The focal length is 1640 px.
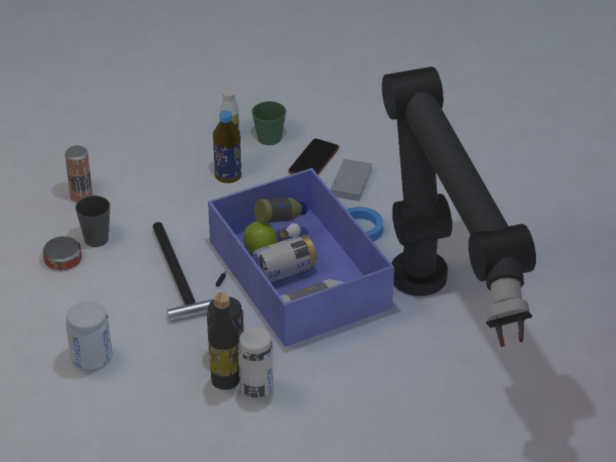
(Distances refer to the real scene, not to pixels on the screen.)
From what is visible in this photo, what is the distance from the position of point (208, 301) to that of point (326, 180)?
519mm

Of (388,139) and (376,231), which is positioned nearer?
(376,231)

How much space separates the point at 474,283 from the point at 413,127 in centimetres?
44.1

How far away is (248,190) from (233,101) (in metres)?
0.345

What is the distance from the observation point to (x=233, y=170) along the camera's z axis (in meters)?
3.856

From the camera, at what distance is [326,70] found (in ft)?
13.872

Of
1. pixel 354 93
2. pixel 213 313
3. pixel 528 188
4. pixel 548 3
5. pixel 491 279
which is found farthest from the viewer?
pixel 548 3

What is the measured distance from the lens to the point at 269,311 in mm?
3474

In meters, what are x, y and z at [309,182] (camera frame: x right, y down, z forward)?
(0.003, -0.111, 3.741)

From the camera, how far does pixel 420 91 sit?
132.45 inches

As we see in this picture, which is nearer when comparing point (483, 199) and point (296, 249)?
point (483, 199)

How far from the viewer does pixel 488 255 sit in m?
3.130

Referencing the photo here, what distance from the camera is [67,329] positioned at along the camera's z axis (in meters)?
3.353

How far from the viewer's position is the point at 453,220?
3.770 meters

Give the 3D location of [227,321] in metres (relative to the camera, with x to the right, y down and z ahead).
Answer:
(-0.160, 0.181, 3.260)

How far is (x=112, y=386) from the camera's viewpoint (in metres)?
3.370

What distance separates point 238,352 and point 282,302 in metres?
0.147
